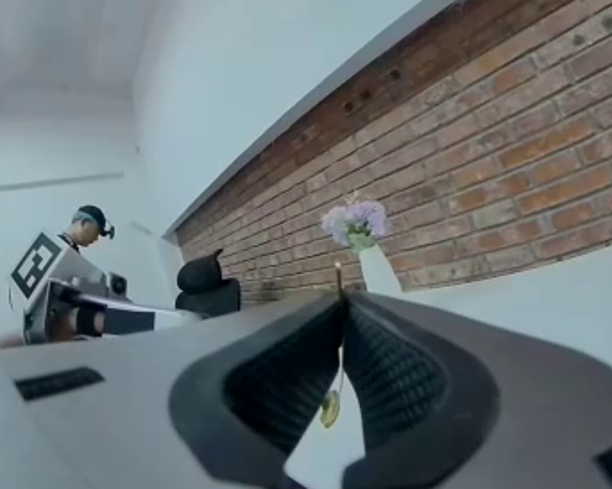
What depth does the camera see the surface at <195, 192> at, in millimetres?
roughly 1573 mm
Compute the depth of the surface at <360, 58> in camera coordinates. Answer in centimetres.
roughly 59.8 cm
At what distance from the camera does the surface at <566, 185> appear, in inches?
roughly 17.2 in
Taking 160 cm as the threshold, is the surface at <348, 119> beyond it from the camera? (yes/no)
no
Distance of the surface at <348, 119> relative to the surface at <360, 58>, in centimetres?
roughly 23.3 cm
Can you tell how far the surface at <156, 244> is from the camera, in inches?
roughly 101.1 in
